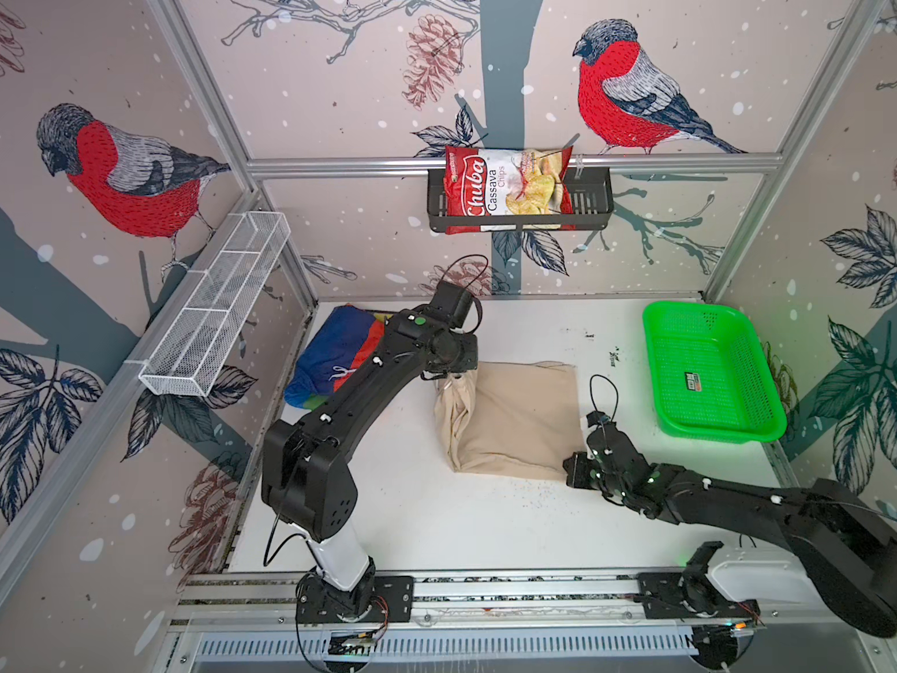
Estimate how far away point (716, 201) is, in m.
1.062
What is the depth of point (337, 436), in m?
0.465
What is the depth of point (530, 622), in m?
0.727
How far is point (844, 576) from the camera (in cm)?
41.5
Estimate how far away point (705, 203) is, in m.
1.073
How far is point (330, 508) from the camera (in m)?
0.466
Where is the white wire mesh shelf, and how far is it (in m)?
(246, 246), 0.922 m
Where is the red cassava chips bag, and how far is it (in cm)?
(539, 192), 90.9 cm
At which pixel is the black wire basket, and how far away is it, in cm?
(593, 209), 97.2 cm
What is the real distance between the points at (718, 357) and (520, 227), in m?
0.636
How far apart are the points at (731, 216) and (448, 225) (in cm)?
74.0
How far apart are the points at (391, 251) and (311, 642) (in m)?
0.877
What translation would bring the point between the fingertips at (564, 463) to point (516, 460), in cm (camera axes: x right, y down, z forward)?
-10.1, -0.6, 0.5
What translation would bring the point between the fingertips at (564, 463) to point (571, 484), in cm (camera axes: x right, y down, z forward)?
-0.8, 0.6, -11.0
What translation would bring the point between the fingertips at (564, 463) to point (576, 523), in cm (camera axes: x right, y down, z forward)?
1.6, 10.4, -4.8
